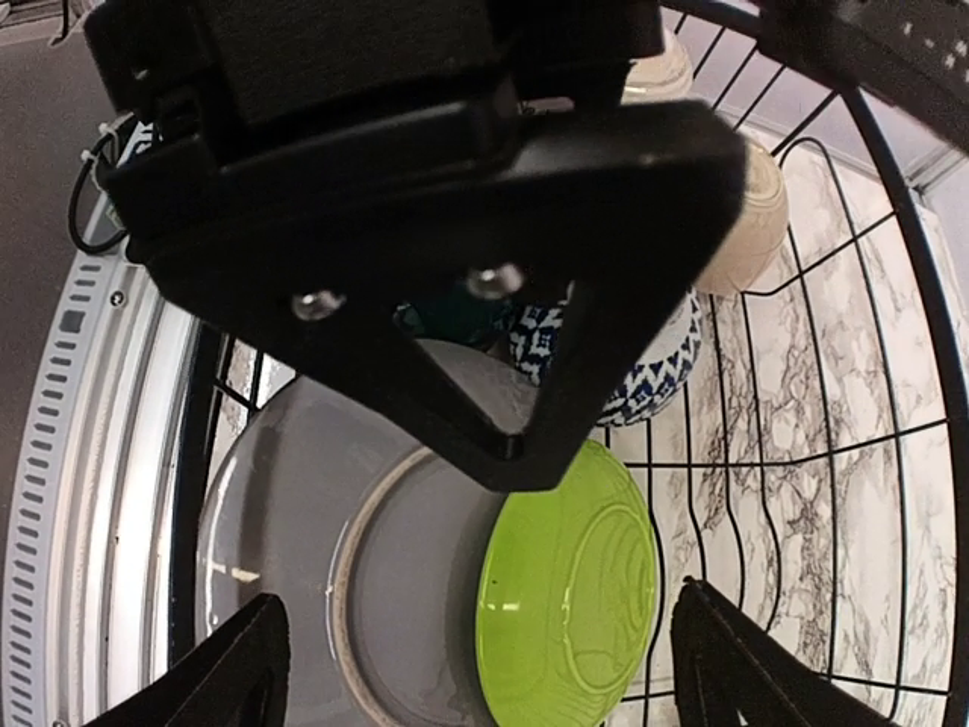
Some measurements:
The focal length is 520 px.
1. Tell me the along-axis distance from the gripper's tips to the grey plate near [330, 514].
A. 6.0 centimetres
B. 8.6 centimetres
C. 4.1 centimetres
A.
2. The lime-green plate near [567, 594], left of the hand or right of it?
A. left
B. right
B.
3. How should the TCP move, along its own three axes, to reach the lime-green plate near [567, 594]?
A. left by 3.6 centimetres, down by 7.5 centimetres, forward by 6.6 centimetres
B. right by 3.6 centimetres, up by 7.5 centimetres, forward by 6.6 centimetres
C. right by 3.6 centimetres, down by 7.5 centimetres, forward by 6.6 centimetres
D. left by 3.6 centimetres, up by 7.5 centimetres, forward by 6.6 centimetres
C.
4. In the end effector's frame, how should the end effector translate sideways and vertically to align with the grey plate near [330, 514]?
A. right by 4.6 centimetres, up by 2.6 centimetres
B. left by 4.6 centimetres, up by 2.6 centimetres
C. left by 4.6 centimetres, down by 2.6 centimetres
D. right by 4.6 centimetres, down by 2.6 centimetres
C.
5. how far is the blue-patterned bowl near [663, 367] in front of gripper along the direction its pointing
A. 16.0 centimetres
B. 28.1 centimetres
A.
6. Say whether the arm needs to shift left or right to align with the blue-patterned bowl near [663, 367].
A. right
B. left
A.
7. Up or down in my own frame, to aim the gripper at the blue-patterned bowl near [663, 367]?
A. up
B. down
B.
